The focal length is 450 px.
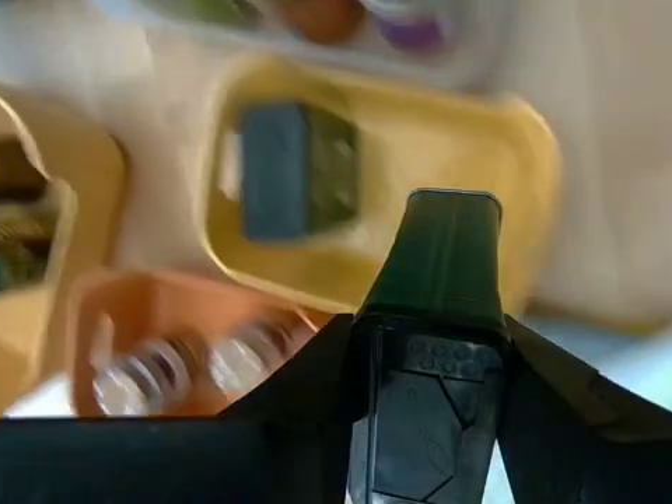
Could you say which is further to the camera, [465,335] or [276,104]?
[276,104]

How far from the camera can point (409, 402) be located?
0.288 ft

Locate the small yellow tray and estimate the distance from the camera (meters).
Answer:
[529, 156], 0.189 meters

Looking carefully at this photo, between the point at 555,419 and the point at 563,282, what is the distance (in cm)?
19.0

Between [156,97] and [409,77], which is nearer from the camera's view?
[409,77]

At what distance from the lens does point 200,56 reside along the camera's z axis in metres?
0.27

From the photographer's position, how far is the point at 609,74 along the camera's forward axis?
0.21 m

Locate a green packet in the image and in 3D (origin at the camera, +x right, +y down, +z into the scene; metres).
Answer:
(444, 252), at (0.026, 0.000, 0.107)

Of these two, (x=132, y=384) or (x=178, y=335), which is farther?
(x=178, y=335)

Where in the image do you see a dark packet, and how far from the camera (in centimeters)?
(294, 172), 17.9 centimeters

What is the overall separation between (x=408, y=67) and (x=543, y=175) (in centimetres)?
10.2

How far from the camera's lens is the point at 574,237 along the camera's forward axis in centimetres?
22.9

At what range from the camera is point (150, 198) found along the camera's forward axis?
0.968 feet

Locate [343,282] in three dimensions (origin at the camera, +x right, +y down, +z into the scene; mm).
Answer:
(4, 15, 225)

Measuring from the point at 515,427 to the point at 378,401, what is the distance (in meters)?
0.03

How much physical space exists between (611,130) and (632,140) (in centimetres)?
1.1

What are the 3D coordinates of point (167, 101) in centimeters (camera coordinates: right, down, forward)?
(-10.1, -9.1, 28.1)

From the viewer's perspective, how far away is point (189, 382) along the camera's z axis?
287mm

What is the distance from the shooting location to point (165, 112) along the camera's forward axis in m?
0.28

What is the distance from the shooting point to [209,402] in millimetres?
296
